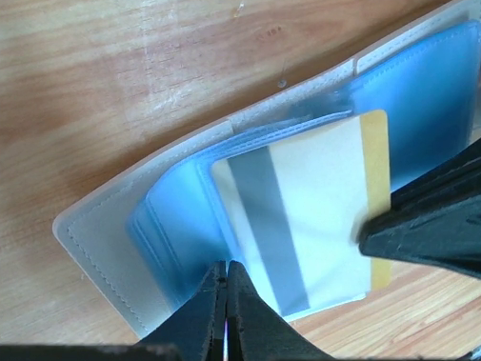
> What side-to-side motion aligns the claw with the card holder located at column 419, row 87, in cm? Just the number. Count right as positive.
6.9
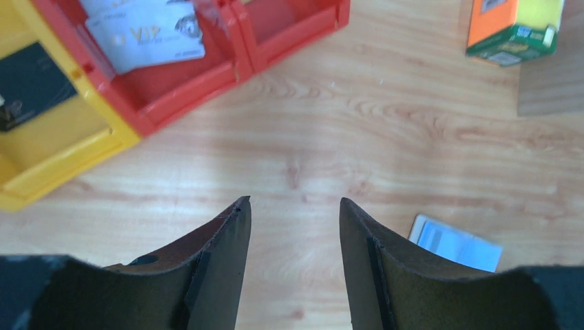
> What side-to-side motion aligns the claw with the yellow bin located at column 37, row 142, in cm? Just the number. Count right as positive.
-23.9
